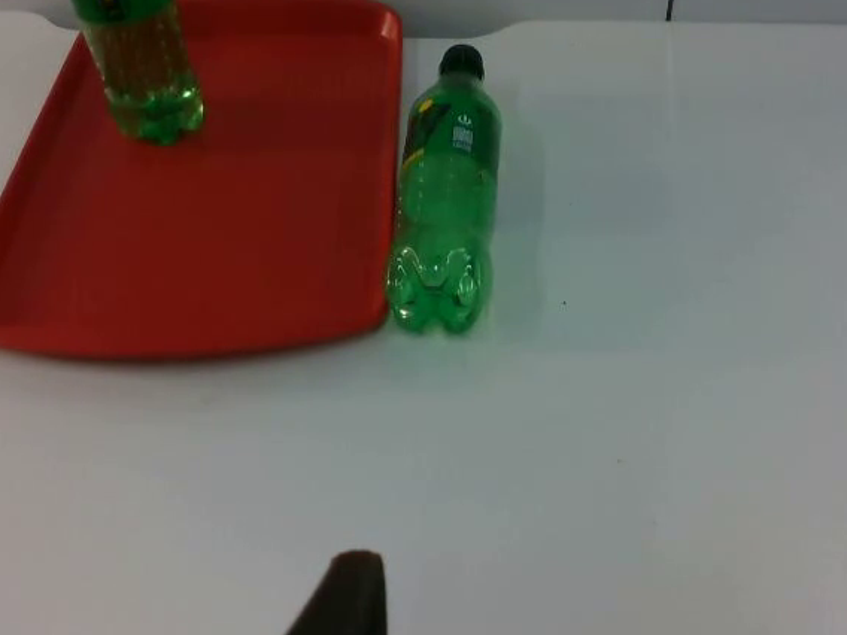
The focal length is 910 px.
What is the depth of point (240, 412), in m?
0.488
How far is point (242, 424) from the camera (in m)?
0.483
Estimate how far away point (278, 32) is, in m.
0.727
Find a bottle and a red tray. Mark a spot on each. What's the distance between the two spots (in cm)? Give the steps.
Bottle: at (437, 273), depth: about 48.2 cm
Red tray: at (239, 239), depth: about 57.7 cm
Difference in the image plane: about 12.8 cm
Depth difference = 57.7 - 48.2 = 9.5 cm
Straight-line distance = sqrt(difference in the image plane^2 + depth difference^2) = sqrt(12.8^2 + 9.5^2) = 15.9 cm
